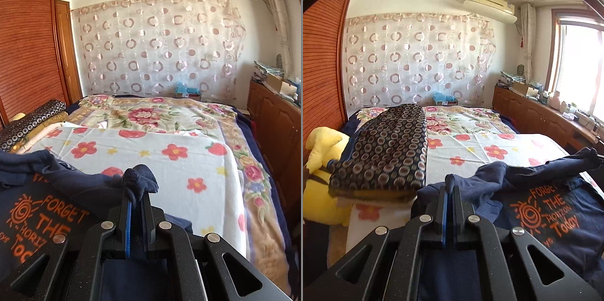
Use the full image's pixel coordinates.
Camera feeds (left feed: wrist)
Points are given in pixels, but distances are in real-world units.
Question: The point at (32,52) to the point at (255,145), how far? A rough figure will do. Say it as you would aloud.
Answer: One thousand seven hundred thirty-one millimetres

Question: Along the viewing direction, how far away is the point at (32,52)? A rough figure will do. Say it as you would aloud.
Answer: Seven hundred forty-two millimetres

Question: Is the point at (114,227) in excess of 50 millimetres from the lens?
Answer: Yep

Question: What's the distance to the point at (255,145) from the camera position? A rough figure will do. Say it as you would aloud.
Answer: Eight hundred ninety-five millimetres

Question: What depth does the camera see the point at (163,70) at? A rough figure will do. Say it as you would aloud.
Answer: One thousand eight hundred sixty-one millimetres

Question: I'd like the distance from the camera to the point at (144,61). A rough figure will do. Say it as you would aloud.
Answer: One thousand eight hundred twenty-two millimetres

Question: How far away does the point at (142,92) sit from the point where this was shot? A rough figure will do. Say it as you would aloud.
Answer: Two thousand ninety millimetres

